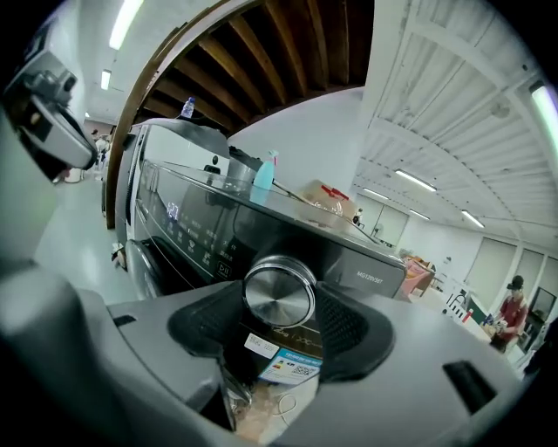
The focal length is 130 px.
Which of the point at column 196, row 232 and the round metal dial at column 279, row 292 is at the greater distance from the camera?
the point at column 196, row 232
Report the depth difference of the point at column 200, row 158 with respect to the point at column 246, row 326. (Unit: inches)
approx. 17.3 inches
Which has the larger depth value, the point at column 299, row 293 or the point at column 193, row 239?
the point at column 193, row 239
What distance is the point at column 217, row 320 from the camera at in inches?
approx. 2.4 inches
